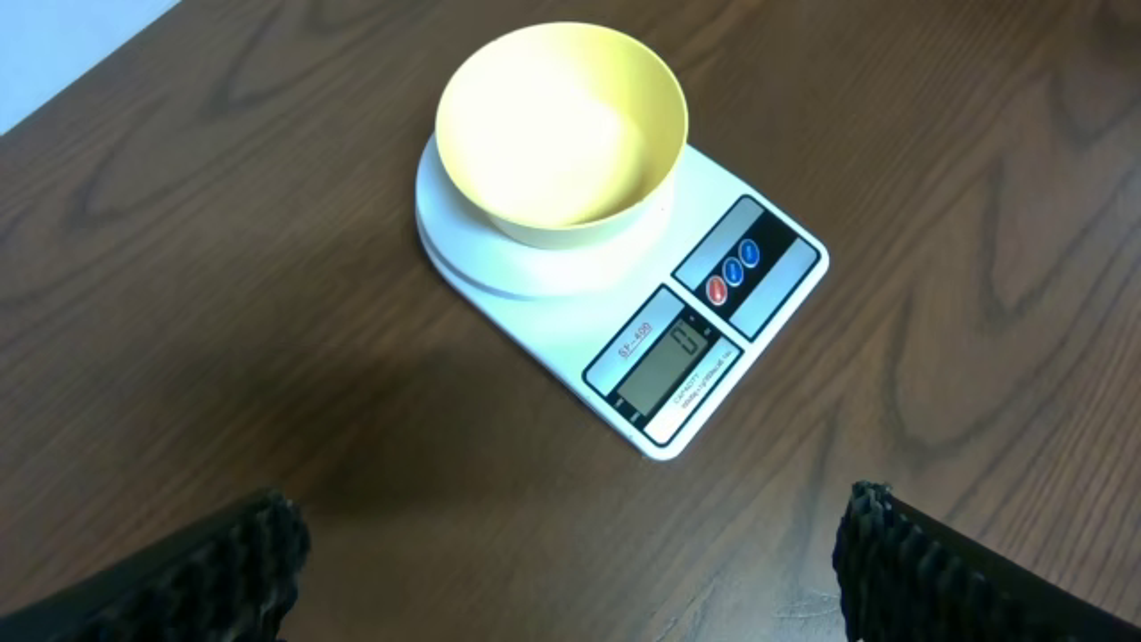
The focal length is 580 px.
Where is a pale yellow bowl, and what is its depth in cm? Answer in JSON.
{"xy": [560, 116], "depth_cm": 31.4}
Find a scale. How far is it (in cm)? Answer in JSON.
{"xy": [648, 312], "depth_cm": 30.1}
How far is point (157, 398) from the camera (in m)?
0.318
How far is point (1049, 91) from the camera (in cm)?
36.5
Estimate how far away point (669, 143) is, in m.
0.281
